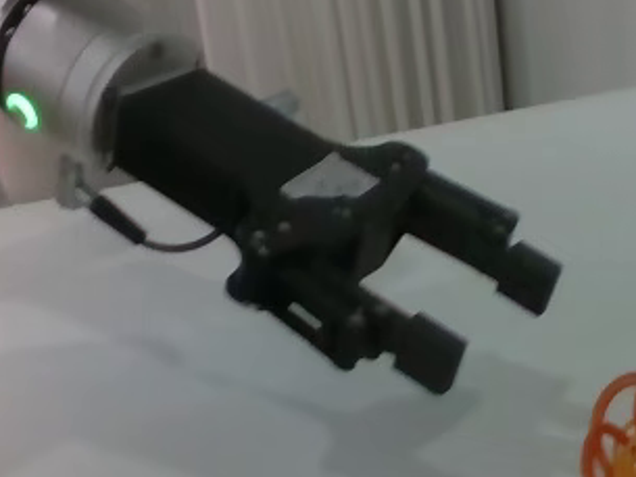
Depth estimate for the spot at pixel [430, 353], please. -> around 14.7 in
Depth estimate for the spot at pixel [445, 459], please. -> around 17.9 in
Depth estimate for the spot at pixel [580, 73], please. -> around 71.1 in
Depth estimate for the spot at pixel [251, 57], please. -> around 82.5 in
Depth estimate for the spot at pixel [441, 69], please. -> around 84.2 in
Depth estimate for the spot at pixel [330, 269], please. -> around 15.4 in
depth of the spot at pixel [192, 396] -> around 20.7 in
